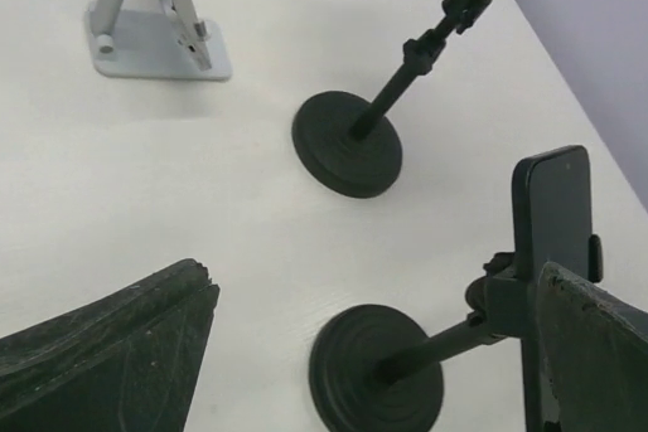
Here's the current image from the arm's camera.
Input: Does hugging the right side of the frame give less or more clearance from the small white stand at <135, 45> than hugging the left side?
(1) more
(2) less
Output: 1
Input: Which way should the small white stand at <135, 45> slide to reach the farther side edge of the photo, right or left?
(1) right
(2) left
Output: 1
